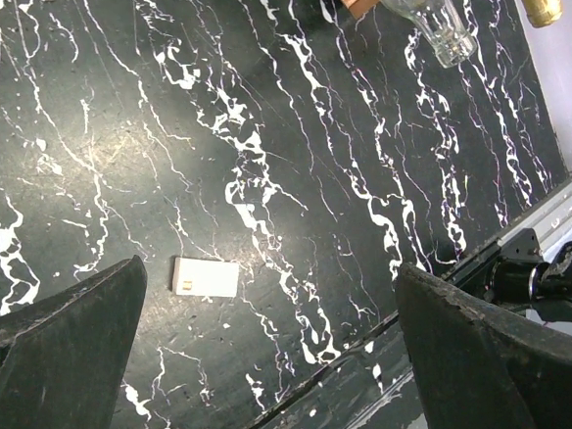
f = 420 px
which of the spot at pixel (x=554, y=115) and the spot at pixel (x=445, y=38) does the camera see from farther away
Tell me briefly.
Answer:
That's the spot at pixel (x=554, y=115).
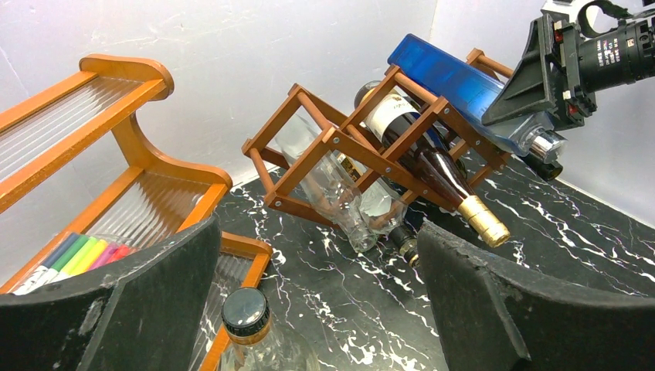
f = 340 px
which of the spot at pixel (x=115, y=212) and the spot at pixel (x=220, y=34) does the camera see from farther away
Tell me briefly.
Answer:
That's the spot at pixel (x=220, y=34).
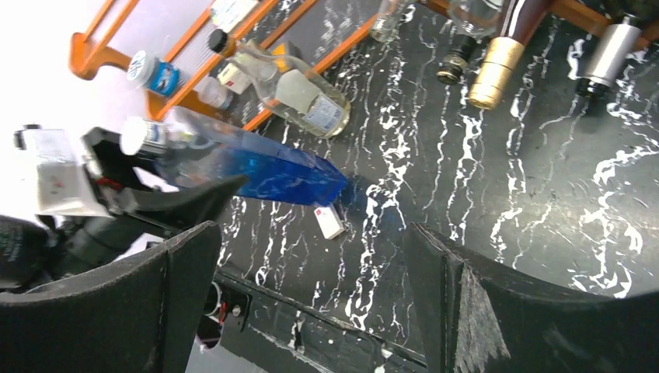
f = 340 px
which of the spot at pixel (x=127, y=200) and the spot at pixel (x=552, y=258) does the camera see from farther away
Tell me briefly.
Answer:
That's the spot at pixel (x=552, y=258).
